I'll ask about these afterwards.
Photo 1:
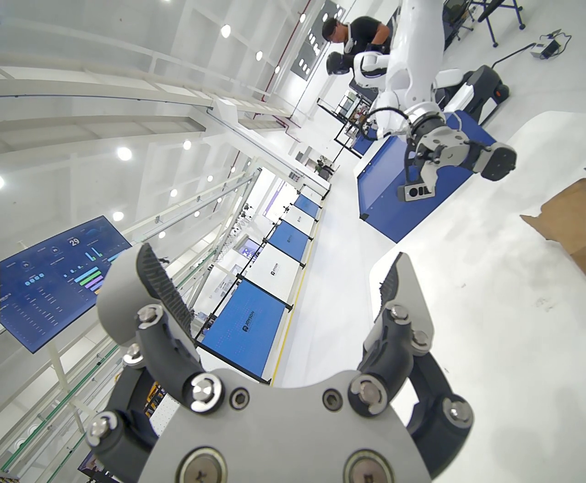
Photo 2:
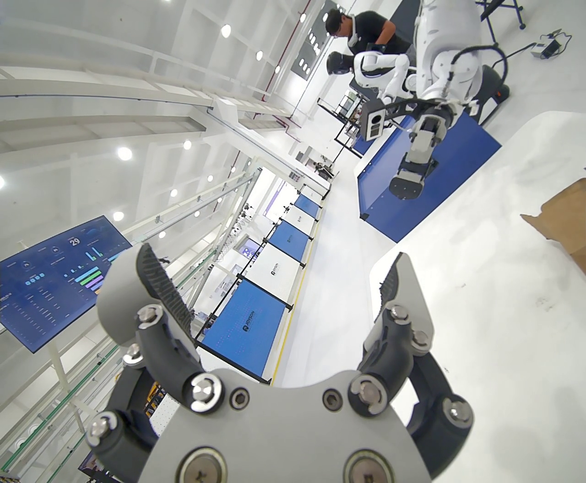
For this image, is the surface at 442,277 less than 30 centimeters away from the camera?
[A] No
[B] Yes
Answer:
A
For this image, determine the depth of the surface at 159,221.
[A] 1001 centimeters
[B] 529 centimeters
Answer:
B
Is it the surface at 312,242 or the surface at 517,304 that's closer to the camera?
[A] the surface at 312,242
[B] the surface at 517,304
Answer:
B
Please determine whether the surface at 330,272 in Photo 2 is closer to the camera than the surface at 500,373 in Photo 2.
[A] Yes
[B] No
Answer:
B
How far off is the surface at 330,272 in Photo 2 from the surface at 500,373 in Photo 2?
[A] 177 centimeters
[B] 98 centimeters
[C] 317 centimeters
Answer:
C
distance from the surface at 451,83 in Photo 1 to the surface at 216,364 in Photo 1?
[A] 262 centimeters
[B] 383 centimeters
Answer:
B
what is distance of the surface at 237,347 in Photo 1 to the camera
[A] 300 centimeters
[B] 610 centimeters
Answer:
A
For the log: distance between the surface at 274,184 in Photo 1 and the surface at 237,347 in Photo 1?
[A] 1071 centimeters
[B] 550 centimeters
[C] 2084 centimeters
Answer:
B
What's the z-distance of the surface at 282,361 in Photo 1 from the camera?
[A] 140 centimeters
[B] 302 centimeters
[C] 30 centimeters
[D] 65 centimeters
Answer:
B
